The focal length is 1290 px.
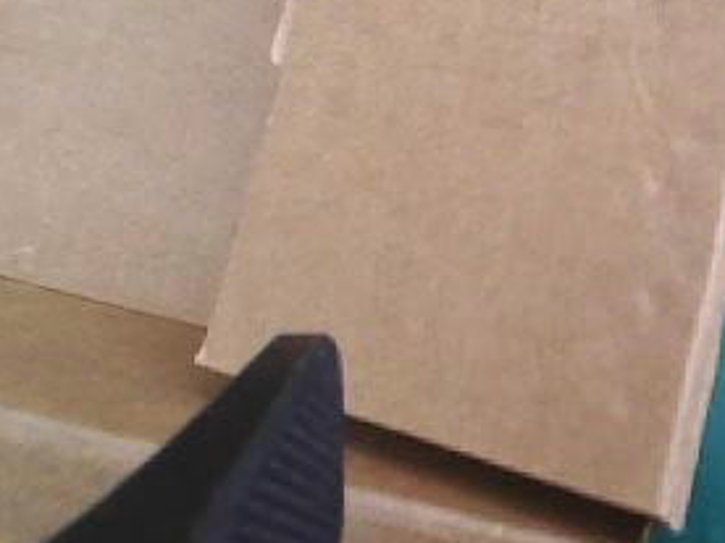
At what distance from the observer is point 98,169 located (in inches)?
13.14

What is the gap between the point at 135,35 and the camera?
33.4cm

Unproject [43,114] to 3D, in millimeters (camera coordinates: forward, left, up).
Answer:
(339, 79, 40)

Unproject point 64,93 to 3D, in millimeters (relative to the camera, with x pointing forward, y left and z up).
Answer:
(338, 74, 46)

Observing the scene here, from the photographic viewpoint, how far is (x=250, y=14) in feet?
1.076

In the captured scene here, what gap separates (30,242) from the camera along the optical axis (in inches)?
13.25

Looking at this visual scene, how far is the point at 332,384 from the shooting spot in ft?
0.388

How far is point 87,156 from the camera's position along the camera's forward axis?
335 millimetres

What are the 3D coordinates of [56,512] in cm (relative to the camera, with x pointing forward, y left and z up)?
(20.3, 4.3, -3.4)

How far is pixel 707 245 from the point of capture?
184 millimetres

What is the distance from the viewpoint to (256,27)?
1.074 feet

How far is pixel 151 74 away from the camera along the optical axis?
0.332m
